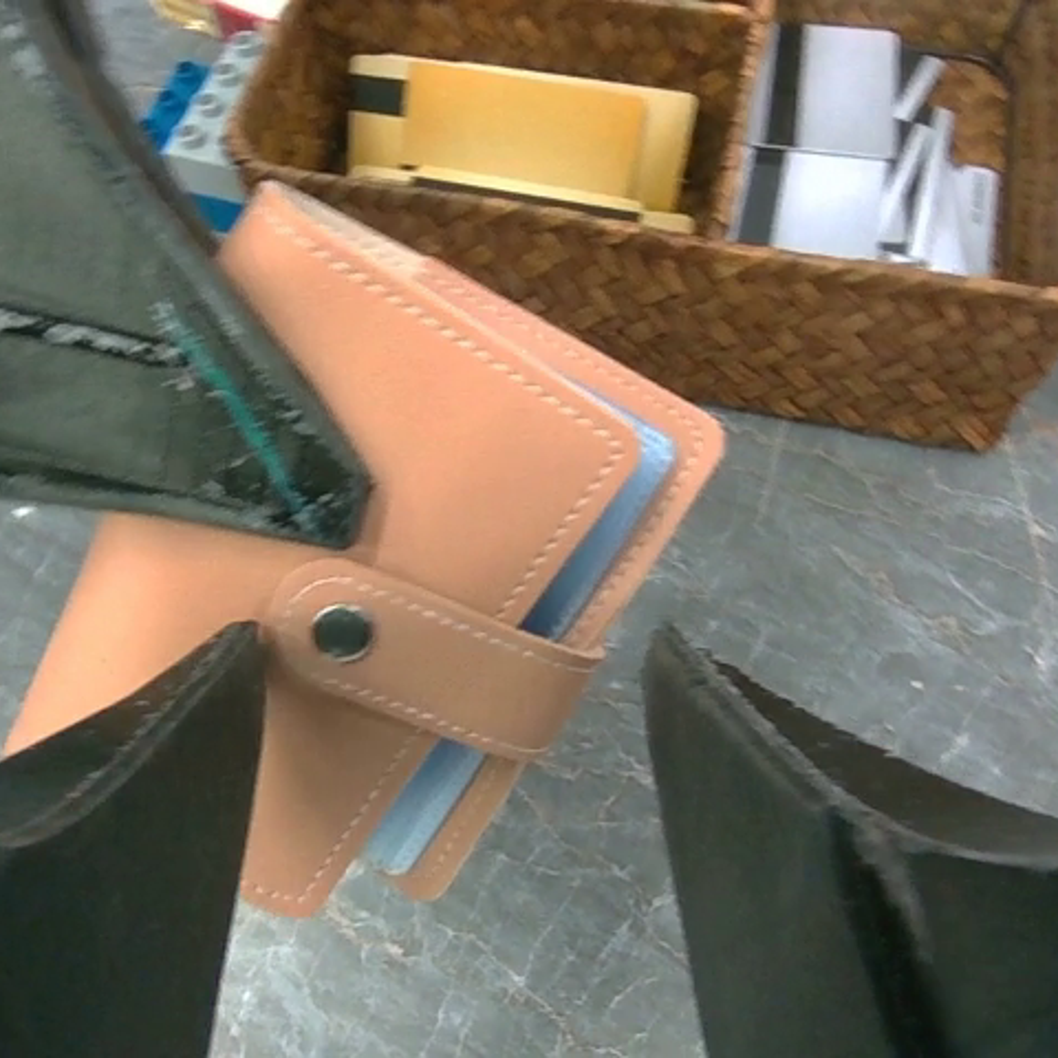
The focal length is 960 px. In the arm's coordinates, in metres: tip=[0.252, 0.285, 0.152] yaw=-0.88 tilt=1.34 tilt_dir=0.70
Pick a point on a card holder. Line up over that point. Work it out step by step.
Card holder: at (461, 430)
Going straight down, the gripper lands at: (454, 639)
Offset right in the image ≈ 0.001 m
Offset up in the image ≈ 0.025 m
Image right, in the arm's axes = (cos(yaw), sin(yaw)) = (cos(-0.88), sin(-0.88)) = (0.637, -0.771)
Image up, in the arm's axes = (-sin(yaw), cos(yaw)) = (0.771, 0.637)
Move = offset right × image right + offset up × image up = 0.001 × (0.637, -0.771) + 0.025 × (0.771, 0.637) = (0.020, 0.015) m
Target = tip + move = (0.252, 0.285) + (0.020, 0.015) = (0.272, 0.300) m
Distance to move = √(0.020² + 0.015²) = 0.025 m
Lined up before the move (within 0.02 m)? 0.025 ≥ 0.02, so no
